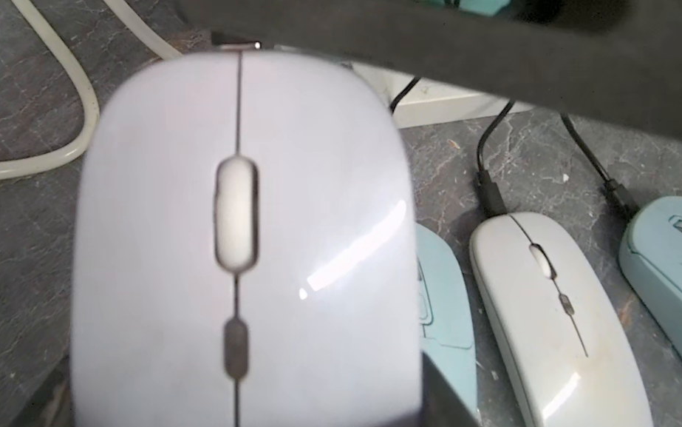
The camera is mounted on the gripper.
[request] What depth would a depth sensor at the camera report for the wireless mouse at (241, 264)? A rough figure will do. Tell me briefly.
[reply] 3 in or so.
[request] How long would a straight line from the point at (663, 203) to the wireless mouse at (241, 264) be? A rough figure will do. Tell me briefly.
[reply] Roughly 11 in in a straight line.
[request] Need to know the nearer one: the point at (663, 203) or the point at (160, 222). Tell me briefly.
[reply] The nearer one is the point at (160, 222).
[request] depth check: the point at (159, 268) vs the point at (21, 77), which is farther
Tell me briefly.
[reply] I'd go with the point at (21, 77).
